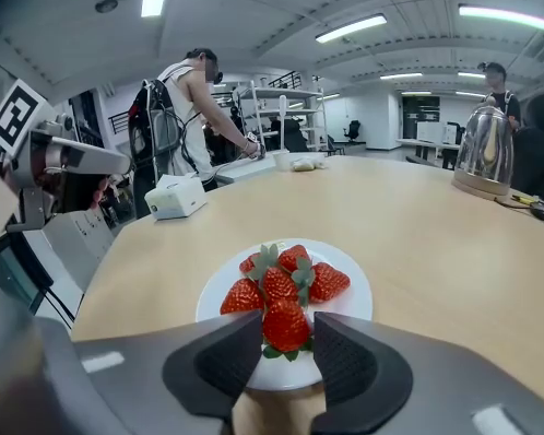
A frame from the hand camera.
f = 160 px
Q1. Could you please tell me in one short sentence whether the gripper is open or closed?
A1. The gripper is partly open, with a gap between its two dark fingertips.

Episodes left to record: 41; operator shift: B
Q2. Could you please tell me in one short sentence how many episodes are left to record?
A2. There are 41 episodes left to record.

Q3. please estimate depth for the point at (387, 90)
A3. Close to 3.920 m.

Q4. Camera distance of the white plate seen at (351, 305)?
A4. It's 0.106 m away.

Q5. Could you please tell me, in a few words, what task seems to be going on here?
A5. Picking up or placing a strawberry

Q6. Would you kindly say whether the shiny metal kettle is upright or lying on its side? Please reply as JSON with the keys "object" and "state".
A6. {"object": "kettle", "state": "upright"}

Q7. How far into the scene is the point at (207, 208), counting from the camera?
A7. Somewhere near 0.418 m.

